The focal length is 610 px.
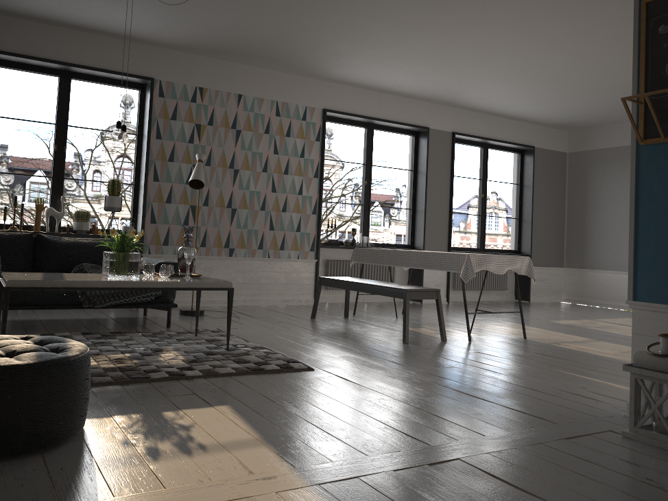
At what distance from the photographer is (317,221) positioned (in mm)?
8082

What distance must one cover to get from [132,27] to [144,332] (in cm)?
334

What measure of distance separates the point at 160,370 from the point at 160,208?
375 centimetres

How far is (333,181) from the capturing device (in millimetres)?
44151

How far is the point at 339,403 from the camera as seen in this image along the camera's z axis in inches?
125

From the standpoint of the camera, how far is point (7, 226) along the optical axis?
6390mm

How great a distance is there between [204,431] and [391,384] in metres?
1.38

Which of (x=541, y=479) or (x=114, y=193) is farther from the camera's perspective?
(x=114, y=193)

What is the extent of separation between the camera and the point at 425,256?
5.96 meters

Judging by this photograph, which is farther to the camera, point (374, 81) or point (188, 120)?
point (374, 81)

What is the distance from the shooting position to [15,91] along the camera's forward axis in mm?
33307

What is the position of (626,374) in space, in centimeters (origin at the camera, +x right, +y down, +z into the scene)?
(205, 86, 433)

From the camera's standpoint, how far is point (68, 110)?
261 inches

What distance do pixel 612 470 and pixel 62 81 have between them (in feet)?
21.2

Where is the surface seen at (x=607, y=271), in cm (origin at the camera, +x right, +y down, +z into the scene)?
(446, 34, 993)

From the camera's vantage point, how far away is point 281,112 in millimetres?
7763

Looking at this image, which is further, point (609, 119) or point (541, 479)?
point (609, 119)

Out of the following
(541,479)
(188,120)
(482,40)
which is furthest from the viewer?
(188,120)

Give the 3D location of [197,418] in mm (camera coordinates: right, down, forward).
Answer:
(-613, 755, 2784)

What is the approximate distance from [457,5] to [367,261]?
2.84 meters

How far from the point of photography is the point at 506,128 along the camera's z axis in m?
9.87

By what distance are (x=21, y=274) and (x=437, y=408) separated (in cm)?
290

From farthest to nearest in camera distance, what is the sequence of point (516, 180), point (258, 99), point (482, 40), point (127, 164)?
point (127, 164) > point (516, 180) > point (258, 99) > point (482, 40)
